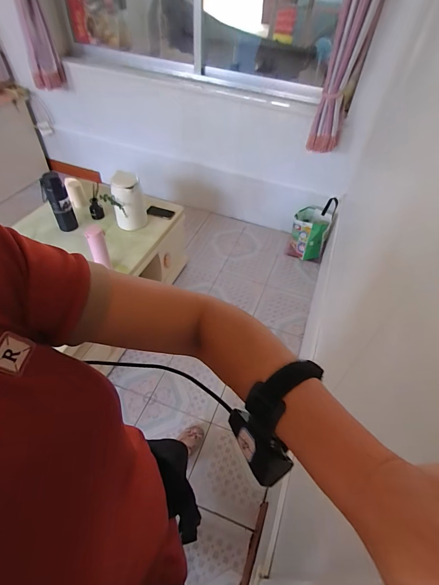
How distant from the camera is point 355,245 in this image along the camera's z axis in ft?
6.86

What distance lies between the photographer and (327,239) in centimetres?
223.5

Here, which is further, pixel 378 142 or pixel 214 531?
pixel 378 142

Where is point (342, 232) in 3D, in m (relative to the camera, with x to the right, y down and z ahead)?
(0.840, -0.404, 2.125)

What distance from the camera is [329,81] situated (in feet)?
5.22

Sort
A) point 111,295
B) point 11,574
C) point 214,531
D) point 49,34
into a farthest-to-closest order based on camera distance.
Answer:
1. point 49,34
2. point 214,531
3. point 111,295
4. point 11,574

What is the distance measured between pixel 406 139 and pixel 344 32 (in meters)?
0.56

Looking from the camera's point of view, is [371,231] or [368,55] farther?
[371,231]

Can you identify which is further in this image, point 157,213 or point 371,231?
point 371,231

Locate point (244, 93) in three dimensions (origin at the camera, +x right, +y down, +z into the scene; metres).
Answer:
(0.158, -1.253, 1.991)

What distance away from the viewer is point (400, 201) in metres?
1.79

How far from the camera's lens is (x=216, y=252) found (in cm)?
232.5

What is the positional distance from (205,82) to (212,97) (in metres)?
0.17

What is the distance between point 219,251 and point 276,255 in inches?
16.33

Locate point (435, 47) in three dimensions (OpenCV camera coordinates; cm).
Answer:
(82.7, -93.9, 118.8)

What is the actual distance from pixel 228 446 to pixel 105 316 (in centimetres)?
124.8

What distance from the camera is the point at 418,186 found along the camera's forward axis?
65.93 inches

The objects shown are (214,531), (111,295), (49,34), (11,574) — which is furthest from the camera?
(49,34)

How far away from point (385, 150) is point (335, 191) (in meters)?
0.40

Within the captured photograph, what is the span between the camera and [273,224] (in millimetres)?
2407

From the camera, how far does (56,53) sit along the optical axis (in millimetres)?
2169

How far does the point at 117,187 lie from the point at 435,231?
1.65 meters

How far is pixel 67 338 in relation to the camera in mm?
283
